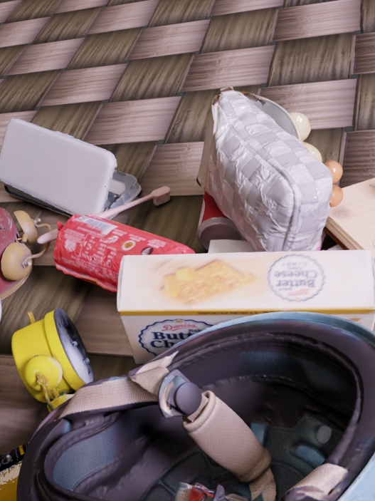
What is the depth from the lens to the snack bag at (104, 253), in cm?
70.7
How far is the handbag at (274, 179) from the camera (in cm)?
64.4
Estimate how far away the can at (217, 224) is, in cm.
73.5
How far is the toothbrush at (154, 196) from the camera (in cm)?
78.8
